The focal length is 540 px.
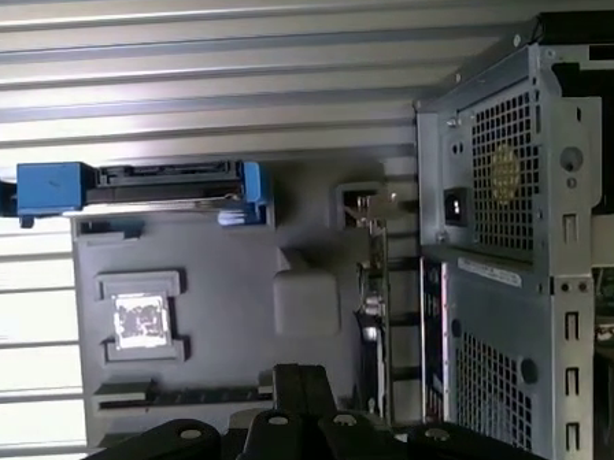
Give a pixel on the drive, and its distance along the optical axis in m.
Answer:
(166, 181), 0.218 m

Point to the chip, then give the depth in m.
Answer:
(140,321), 0.352 m

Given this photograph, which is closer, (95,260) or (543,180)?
(543,180)

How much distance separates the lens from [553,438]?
8.66 inches

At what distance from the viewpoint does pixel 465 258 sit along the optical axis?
0.990 ft

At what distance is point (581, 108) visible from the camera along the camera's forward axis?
21.7 cm

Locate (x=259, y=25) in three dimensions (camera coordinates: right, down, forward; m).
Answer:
(-0.033, -0.141, 0.372)

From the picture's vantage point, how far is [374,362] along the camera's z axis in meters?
0.306

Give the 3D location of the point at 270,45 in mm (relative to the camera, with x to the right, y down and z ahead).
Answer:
(-26, -127, 373)

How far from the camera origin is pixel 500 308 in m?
0.260

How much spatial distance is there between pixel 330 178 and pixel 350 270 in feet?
0.211

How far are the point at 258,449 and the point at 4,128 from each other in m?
0.346

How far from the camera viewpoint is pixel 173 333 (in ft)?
1.197

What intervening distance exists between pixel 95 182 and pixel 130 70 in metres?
0.177

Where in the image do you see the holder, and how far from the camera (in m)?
[235,285], 0.368 m

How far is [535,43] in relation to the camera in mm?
220

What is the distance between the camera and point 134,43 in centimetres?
36.5

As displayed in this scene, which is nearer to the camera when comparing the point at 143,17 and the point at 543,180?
the point at 543,180

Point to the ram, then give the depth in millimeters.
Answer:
[377, 262], 312 millimeters

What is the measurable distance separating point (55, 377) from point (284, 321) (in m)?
0.222

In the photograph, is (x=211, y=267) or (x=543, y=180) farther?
(x=211, y=267)
